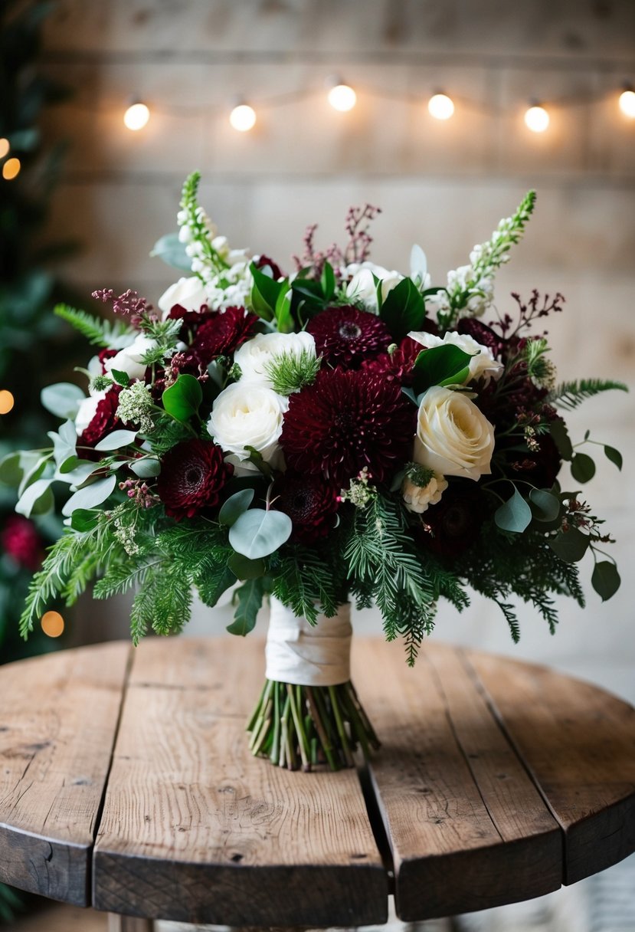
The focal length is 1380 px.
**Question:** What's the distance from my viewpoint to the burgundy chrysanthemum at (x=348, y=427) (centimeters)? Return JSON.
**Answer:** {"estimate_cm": 96.3}

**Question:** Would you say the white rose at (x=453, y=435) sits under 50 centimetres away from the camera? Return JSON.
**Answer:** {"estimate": false}

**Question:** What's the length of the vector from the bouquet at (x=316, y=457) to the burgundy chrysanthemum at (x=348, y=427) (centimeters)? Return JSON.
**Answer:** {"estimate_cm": 3.2}

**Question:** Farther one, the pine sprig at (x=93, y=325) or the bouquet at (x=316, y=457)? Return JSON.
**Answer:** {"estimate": "pine sprig"}

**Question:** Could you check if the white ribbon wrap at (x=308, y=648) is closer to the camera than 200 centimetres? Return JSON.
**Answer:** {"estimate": true}

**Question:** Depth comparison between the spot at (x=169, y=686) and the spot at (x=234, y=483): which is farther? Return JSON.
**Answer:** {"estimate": "spot at (x=169, y=686)"}

